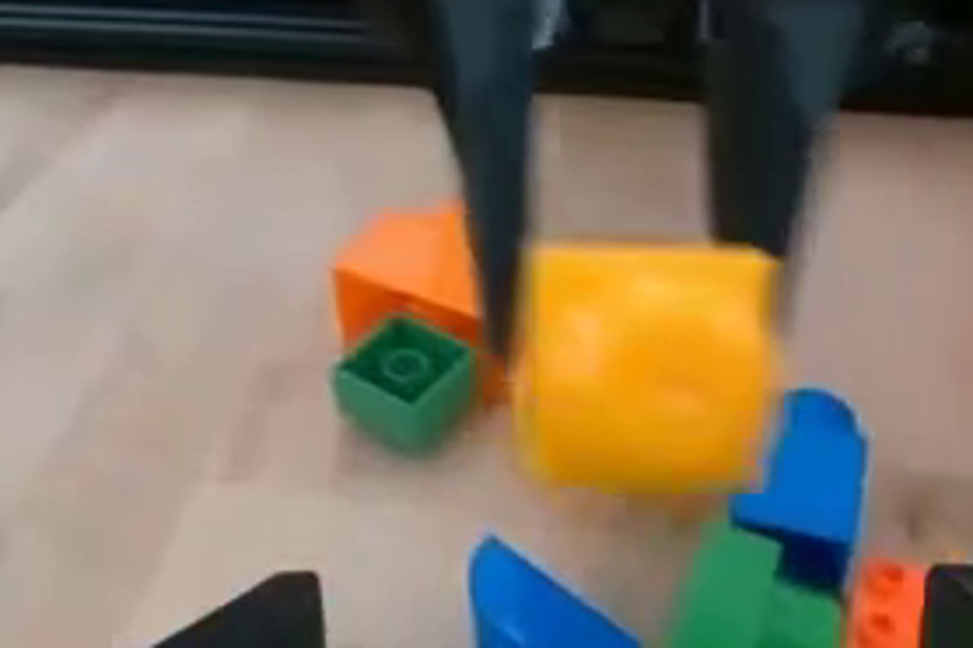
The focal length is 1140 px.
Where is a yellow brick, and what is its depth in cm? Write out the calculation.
Pixel: (649, 369)
Edge pixels: (516, 369), (775, 369)
Size in the image = 775 − 516 = 259 px
Physical size ≈ 3.1 cm
Depth = focal length × physical size ÷ size in the image = 1140 × 3.1 ÷ 259 = 13.6 cm
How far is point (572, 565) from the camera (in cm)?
31.3
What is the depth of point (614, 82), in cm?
48.2
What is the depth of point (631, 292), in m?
0.135
